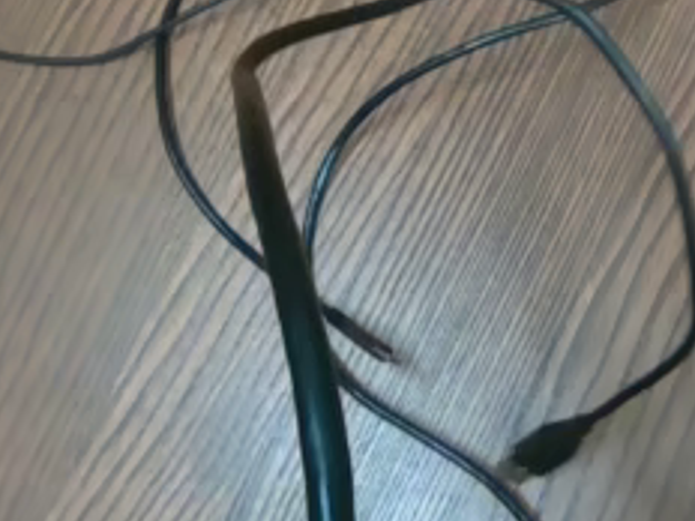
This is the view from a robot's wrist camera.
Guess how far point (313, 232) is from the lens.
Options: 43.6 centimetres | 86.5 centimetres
43.6 centimetres

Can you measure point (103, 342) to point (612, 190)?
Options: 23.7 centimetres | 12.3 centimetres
23.7 centimetres

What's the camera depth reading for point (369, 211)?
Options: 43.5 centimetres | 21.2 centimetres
43.5 centimetres

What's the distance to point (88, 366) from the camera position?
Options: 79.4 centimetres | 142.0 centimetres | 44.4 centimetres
44.4 centimetres

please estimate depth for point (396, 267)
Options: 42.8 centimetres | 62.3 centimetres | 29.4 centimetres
42.8 centimetres

